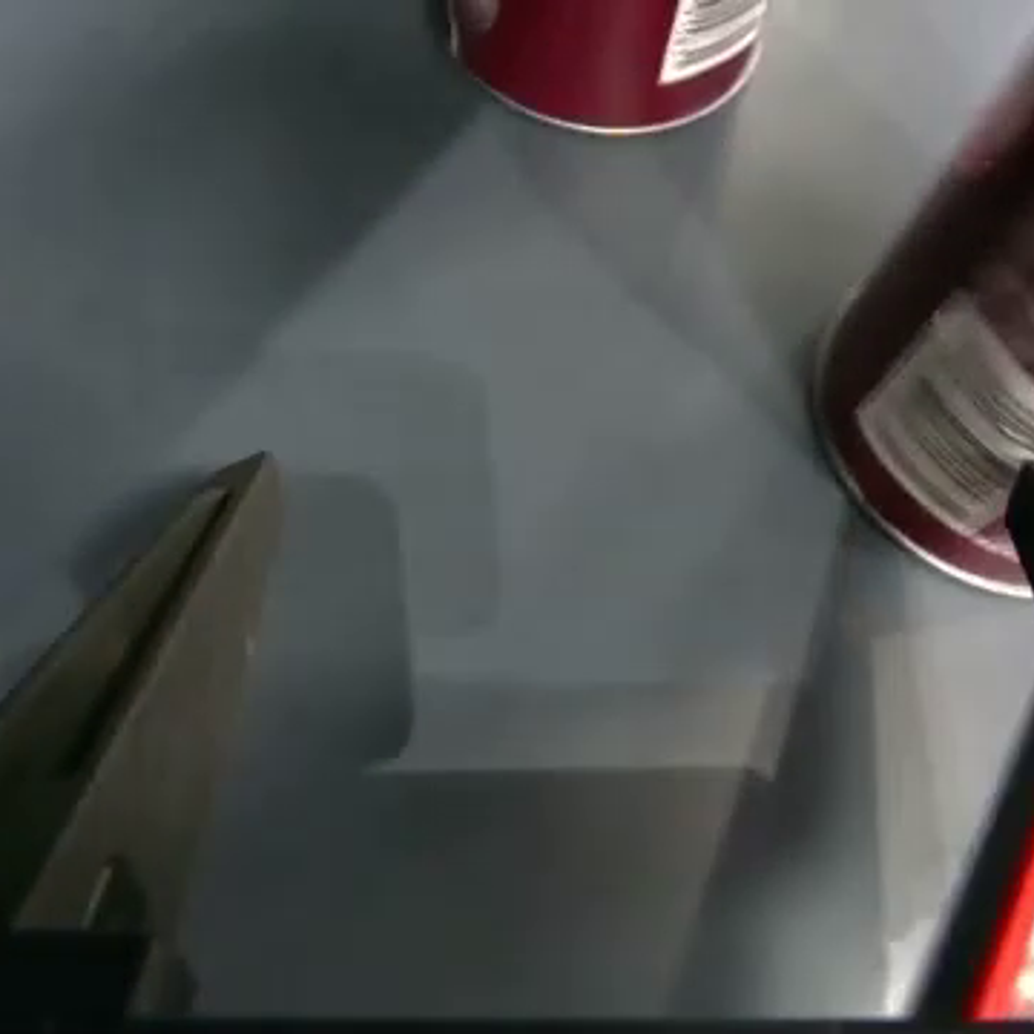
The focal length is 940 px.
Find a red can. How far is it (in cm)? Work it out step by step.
Position in the image: (613, 67)
Opposite edges: (466, 67), (751, 67)
Span in pixels = 751 - 466 = 285 px
True span ≈ 5.4 cm
Distance from the camera = focal length · true span / span in pixels = 940 · 5.4 / 285 = 17.8 cm
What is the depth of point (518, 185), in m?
0.177
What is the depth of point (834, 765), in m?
0.142
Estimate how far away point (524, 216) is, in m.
0.174
